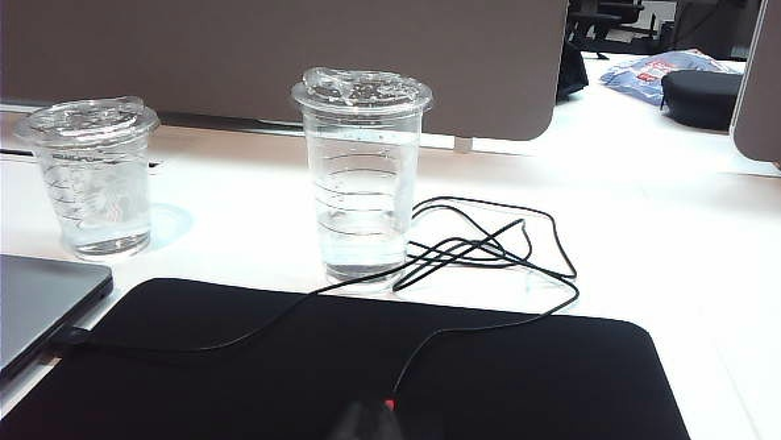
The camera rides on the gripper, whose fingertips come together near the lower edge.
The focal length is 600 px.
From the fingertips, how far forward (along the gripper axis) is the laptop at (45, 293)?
23.3 cm
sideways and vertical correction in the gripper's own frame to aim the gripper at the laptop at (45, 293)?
left by 24.5 cm and down by 17.5 cm
